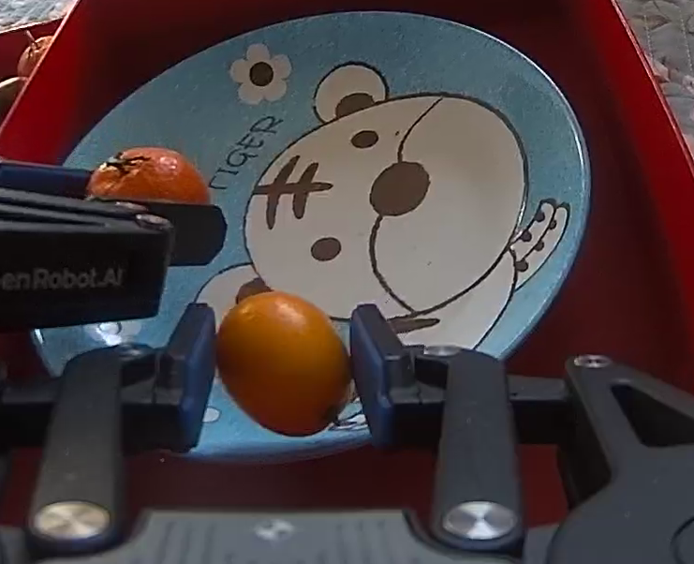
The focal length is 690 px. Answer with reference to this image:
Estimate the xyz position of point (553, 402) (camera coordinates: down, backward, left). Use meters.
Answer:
(0.017, -0.093, -0.028)

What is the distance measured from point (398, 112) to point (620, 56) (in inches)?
4.02

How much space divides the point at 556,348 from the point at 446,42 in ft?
0.452

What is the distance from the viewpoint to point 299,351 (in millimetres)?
141

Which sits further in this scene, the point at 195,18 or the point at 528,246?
the point at 195,18

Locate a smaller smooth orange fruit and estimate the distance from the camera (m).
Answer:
(282, 360), 0.140 m

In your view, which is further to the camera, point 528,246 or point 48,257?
point 528,246

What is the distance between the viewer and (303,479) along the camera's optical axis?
20.2cm

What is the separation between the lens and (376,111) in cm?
29.2

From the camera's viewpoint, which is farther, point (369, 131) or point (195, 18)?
point (195, 18)

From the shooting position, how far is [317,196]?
27.3 centimetres

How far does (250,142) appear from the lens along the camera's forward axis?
0.980 feet

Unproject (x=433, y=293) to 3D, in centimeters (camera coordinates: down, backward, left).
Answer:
(0.4, -23.2, -2.9)

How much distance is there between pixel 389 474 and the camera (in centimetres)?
19.8

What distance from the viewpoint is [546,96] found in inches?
9.32

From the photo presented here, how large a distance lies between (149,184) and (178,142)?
0.326 feet

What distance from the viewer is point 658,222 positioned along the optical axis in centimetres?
20.3

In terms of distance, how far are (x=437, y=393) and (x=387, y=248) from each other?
0.484 ft
